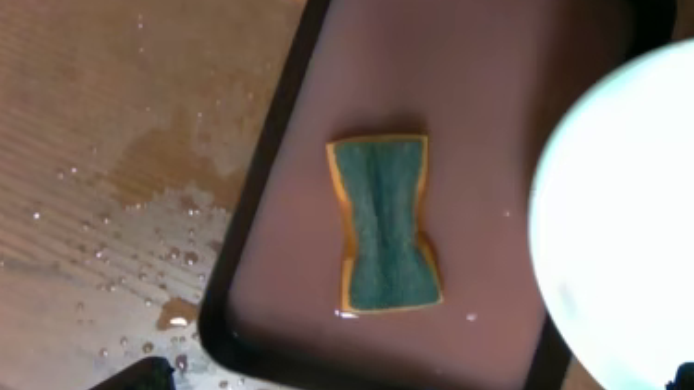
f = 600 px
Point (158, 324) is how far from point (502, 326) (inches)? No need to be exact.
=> 7
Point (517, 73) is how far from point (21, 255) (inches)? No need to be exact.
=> 11
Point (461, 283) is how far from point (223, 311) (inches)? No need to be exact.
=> 5
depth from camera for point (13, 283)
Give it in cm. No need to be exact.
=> 34
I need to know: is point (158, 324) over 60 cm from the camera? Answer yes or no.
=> No
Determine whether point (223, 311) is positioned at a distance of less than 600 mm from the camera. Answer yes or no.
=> Yes
